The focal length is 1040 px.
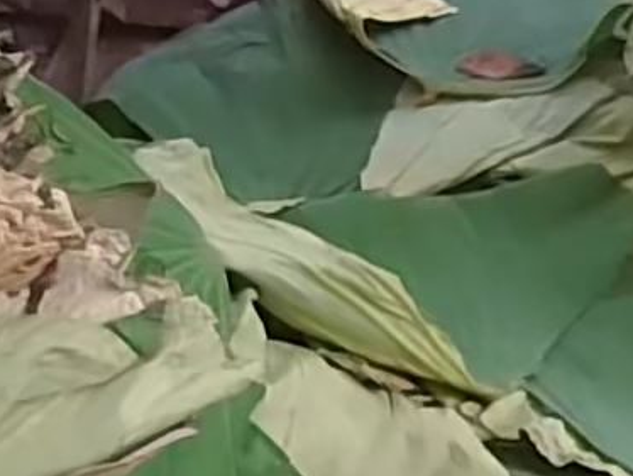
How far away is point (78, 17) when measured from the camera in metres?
0.972

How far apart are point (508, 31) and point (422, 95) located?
146 mm

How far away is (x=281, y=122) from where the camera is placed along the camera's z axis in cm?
97.8

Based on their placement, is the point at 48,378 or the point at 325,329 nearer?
the point at 48,378

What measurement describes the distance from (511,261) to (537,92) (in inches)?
7.82

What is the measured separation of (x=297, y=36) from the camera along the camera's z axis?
3.311 ft

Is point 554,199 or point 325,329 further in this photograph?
point 554,199

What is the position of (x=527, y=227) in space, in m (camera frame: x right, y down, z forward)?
(0.179, -0.009, 0.886)

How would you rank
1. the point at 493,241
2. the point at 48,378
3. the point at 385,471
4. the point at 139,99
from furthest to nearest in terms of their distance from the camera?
the point at 139,99
the point at 493,241
the point at 385,471
the point at 48,378

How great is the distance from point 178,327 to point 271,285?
19.3 centimetres

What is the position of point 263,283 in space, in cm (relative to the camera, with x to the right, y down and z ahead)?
(-3.4, 2.9, 67.2)

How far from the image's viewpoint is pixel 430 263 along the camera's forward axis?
2.753ft

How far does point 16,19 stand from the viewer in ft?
3.781

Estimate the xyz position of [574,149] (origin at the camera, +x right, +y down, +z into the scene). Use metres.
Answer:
(0.234, -0.080, 0.937)

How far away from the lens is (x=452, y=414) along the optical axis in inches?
27.62

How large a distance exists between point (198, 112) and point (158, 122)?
39mm

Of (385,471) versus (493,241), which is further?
(493,241)

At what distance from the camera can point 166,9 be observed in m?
1.145

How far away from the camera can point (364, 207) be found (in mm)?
860

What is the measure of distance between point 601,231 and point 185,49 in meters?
0.460

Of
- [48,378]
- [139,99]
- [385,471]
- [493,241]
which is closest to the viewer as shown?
[48,378]

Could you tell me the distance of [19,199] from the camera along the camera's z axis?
1.581 ft

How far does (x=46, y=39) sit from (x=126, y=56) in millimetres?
91
